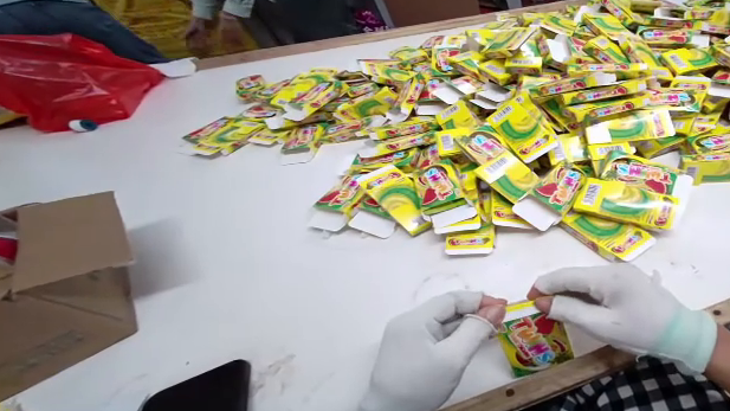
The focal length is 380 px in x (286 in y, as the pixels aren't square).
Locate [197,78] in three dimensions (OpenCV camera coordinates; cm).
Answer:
(-37.3, -42.6, 118.5)

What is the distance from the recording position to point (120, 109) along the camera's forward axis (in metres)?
1.082

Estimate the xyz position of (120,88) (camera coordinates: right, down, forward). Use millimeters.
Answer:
(-486, -353, 1130)

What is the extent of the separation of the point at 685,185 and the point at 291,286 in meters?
0.506

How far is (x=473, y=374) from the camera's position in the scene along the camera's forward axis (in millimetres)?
352

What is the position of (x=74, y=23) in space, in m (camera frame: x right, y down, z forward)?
(-0.692, -0.650, 1.377)

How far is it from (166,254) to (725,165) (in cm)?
75.9

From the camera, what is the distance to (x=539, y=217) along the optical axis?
1.334 feet

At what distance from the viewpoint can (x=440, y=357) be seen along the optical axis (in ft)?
0.895

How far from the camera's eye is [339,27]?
197.2cm

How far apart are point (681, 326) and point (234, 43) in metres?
2.399

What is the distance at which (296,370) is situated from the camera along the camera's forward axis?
449 mm

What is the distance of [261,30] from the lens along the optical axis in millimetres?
2533

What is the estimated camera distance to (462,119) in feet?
1.837

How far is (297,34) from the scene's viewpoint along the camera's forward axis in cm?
208.3

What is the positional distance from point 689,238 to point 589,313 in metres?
0.223
